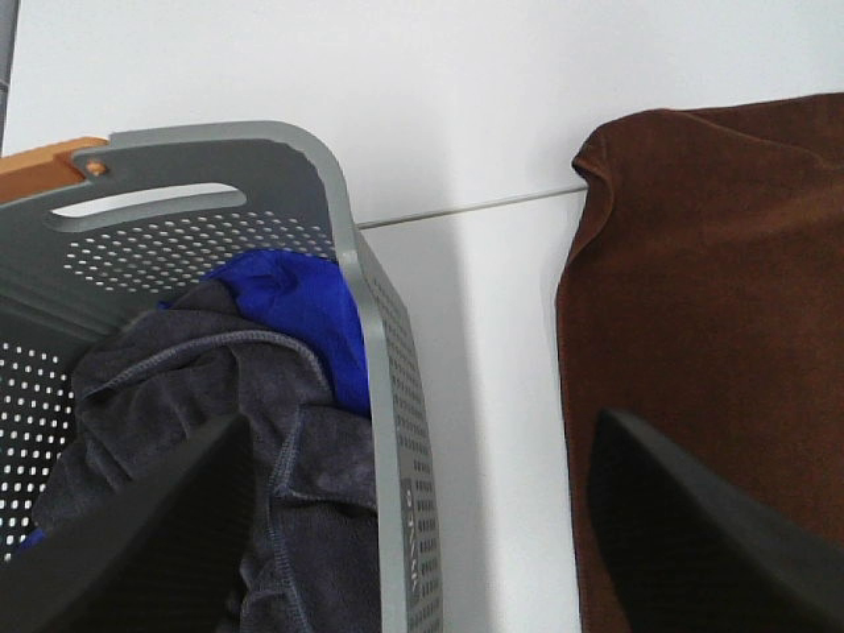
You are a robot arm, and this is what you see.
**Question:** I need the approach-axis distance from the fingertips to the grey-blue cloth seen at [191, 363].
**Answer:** That'd be 27.2 centimeters.

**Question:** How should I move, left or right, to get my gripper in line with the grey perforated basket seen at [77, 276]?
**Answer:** I'd say left.

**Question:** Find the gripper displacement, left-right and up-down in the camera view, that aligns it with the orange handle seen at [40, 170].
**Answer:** Jog 19.3 centimeters to the left and 0.8 centimeters up.

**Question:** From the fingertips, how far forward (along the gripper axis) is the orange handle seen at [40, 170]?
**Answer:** The orange handle seen at [40, 170] is 24.2 centimeters ahead.

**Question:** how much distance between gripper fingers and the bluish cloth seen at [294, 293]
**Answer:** approx 31.4 centimeters

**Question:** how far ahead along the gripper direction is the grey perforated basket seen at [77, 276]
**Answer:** Estimated 30.7 centimeters.

